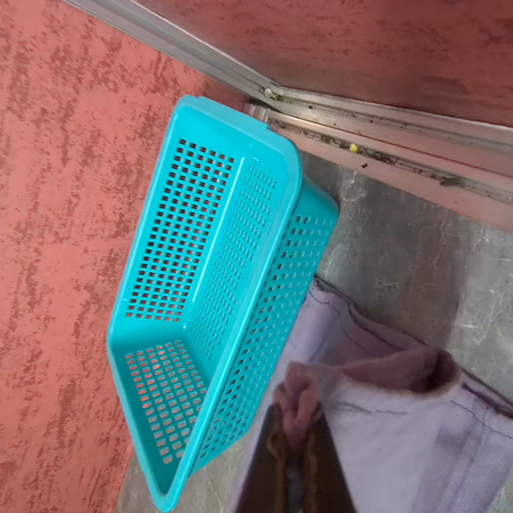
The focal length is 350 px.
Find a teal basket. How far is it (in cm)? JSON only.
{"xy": [236, 224], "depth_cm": 48.0}
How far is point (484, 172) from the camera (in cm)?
28.4
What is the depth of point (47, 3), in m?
0.376
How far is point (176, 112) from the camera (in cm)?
42.4
